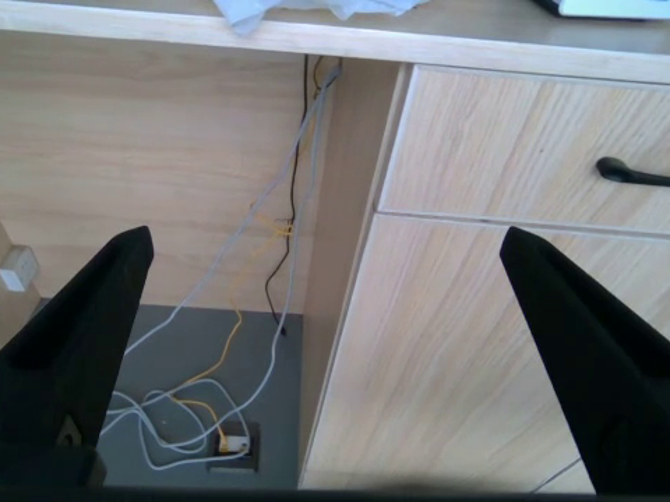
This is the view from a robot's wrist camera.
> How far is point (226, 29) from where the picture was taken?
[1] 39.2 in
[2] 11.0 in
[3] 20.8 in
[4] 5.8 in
2
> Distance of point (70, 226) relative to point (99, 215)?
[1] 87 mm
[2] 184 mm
1
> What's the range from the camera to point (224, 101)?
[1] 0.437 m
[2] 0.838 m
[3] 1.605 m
2
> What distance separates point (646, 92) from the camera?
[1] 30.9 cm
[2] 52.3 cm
1
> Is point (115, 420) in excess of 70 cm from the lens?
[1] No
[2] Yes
2
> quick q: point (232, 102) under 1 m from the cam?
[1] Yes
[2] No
1
